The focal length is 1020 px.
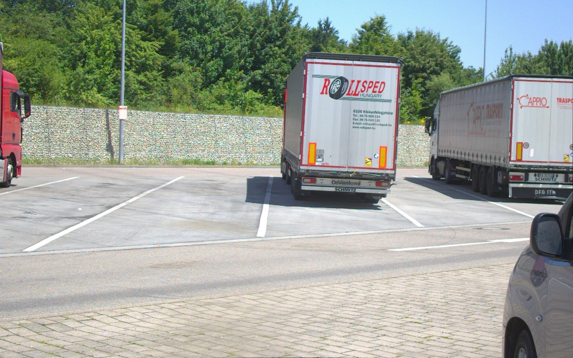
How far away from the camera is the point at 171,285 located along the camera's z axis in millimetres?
11504

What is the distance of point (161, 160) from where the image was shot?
49763 millimetres

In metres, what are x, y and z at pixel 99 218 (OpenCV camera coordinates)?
(-3.80, 0.89, 21.04)

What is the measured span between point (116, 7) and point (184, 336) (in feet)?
163

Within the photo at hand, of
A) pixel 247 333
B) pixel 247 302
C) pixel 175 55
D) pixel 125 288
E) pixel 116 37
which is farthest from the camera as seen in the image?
pixel 175 55

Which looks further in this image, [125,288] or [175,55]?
[175,55]

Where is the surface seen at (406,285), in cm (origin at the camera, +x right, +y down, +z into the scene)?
(130, 116, 1091)

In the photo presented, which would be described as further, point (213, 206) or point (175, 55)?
point (175, 55)

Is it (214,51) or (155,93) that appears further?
(214,51)

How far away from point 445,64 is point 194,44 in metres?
21.9

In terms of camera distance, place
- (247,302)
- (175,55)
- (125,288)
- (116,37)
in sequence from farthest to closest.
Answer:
1. (175,55)
2. (116,37)
3. (125,288)
4. (247,302)

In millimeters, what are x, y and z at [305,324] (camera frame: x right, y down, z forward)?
(171, 1224, 8440)

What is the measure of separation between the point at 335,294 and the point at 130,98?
43.1 m

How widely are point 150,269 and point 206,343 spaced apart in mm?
5786

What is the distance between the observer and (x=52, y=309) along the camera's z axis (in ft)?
31.5

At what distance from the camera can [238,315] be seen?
28.9 feet

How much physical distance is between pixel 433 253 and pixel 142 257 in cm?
452

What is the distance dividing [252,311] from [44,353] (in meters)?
2.41

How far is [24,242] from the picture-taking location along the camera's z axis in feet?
54.2

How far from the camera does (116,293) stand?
35.2ft

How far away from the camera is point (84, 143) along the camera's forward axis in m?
47.1

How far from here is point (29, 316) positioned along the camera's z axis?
9.11m

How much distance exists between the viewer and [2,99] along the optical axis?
27.4m
